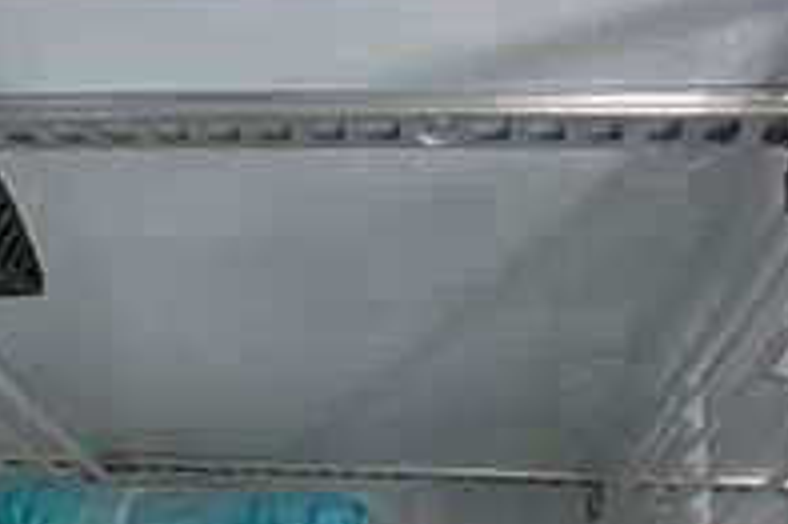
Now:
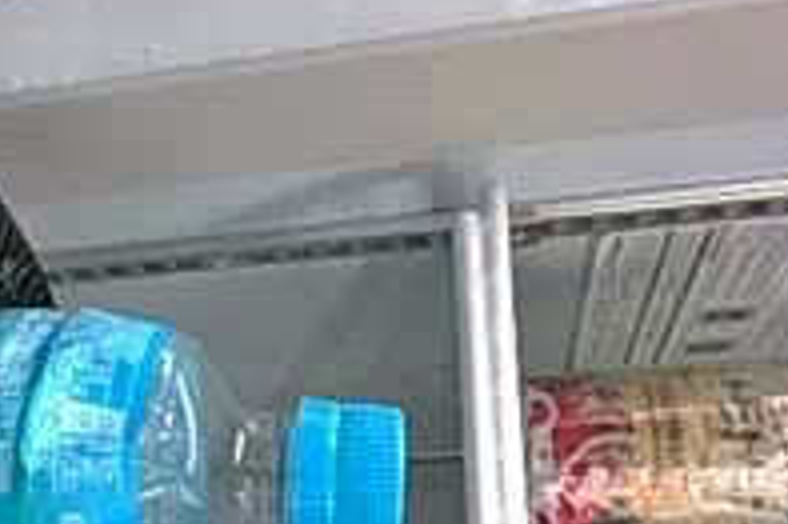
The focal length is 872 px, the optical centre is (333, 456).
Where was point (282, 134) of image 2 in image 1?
out of view
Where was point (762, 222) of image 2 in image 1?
out of view
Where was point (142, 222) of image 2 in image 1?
[338, 53]
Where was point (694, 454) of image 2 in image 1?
out of view
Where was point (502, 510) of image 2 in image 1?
out of view
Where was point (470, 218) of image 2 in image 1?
out of view
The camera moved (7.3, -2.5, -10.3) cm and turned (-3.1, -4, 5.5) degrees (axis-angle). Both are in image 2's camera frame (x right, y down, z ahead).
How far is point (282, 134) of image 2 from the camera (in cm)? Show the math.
Match in image 1: out of view, so can't triangulate
Estimated depth ≈ 25.7 cm
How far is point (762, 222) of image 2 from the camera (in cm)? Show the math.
Match in image 1: out of view, so can't triangulate
Estimated depth ≈ 29.8 cm
